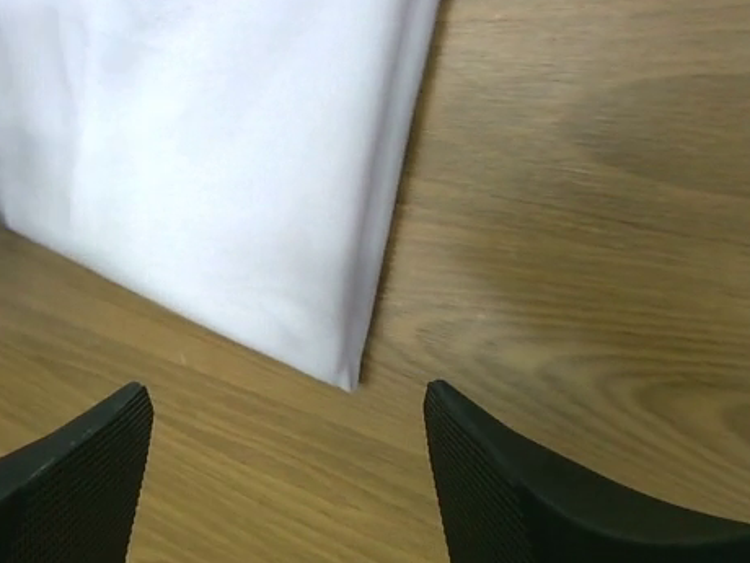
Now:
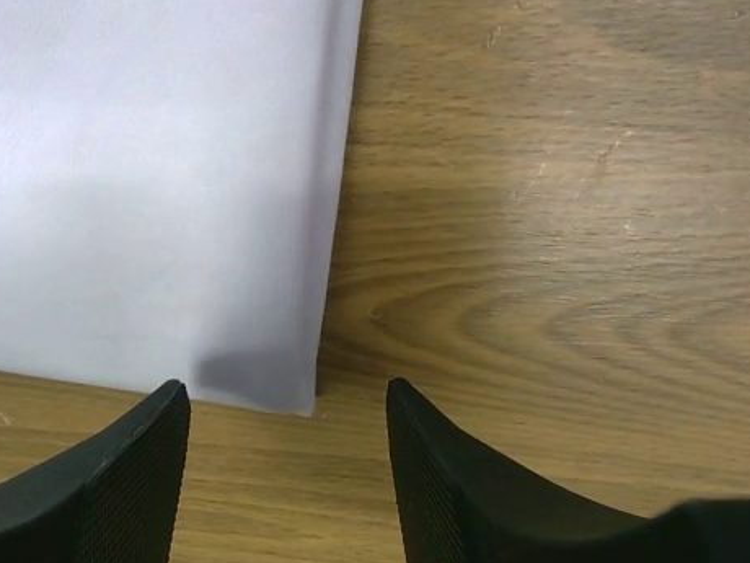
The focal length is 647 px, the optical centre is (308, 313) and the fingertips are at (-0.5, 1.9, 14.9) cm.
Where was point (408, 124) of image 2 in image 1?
[450, 197]
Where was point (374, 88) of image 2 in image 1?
[431, 170]
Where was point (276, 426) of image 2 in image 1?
[342, 405]
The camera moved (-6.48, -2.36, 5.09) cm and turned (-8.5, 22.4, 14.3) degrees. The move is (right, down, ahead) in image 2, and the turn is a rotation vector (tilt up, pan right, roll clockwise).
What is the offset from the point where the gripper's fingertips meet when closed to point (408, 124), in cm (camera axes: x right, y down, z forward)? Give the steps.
Same point in image 1: (450, 197)
Lens distortion: small
Without the rotation = (450, 197) rotated by (8.5, -22.4, -14.3) degrees = (149, 93)
Shift in x = 149 - 408 = -259 px
Pixels from centre = 149 - 308 = -159 px
Depth = (focal length * move right - pixels from centre * move ahead) / shift = (647 * (-6.48) - (-159) * 5.09) / (-259) = (-4192.56 - (-809.31)) / (-259) = -3383.25 / (-259) = 13.1 cm
Right of the camera = (x - centre x) * depth / focal length = (408 - 308) * 13.1 / 647 = 2.0 cm
Down from the camera = (y - centre y) * depth / focal length = (124 - 313) * 13.1 / 647 = -3.8 cm
Offset = (right, down, depth) - fingertips = (2.0, -3.8, 13.1) - (-0.5, 1.9, 14.9) = (2.5, -5.7, -1.8) cm
Would the fingertips close on that exact spot? no
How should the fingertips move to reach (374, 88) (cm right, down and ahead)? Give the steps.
Same point in image 1: (431, 170)
Lens distortion: small
Without the rotation = (431, 170) rotated by (8.5, -22.4, -14.3) degrees = (122, 67)
Shift in x = 122 - 374 = -252 px
Pixels from centre = 122 - 308 = -186 px
Depth = (focal length * move right - pixels from centre * move ahead) / shift = (647 * (-6.48) - (-186) * 5.09) / (-252) = (-4192.56 - (-946.74)) / (-252) = -3245.82 / (-252) = 12.9 cm
Right of the camera = (x - centre x) * depth / focal length = (374 - 308) * 12.9 / 647 = 1.3 cm
Down from the camera = (y - centre y) * depth / focal length = (88 - 313) * 12.9 / 647 = -4.5 cm
Offset = (right, down, depth) - fingertips = (1.3, -4.5, 12.9) - (-0.5, 1.9, 14.9) = (1.8, -6.4, -2.0) cm
Would the fingertips close on that exact spot? no
